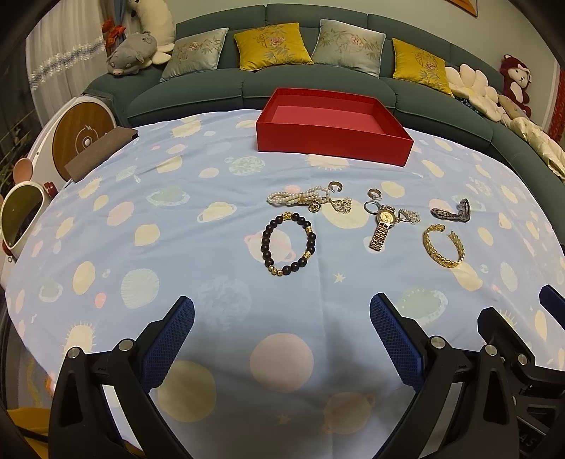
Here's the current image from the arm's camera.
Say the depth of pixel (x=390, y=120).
I'd estimate 34.3cm.
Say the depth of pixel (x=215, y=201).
I'd estimate 25.4cm.
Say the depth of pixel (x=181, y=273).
I'd estimate 19.2cm.
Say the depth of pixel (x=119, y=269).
I'd estimate 19.1cm.
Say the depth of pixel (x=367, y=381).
I'd estimate 13.1cm.
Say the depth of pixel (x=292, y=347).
I'd estimate 15.2cm.
